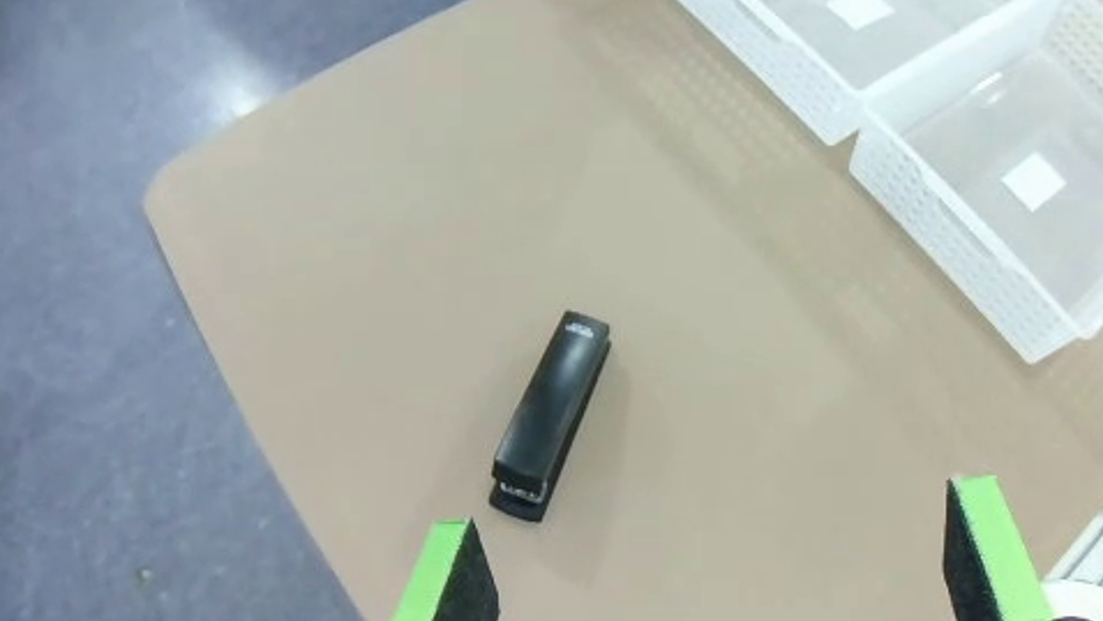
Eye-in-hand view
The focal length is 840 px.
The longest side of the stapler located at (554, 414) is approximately 119 mm.
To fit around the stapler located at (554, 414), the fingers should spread 34 mm.
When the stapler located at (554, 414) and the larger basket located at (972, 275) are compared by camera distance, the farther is the larger basket.
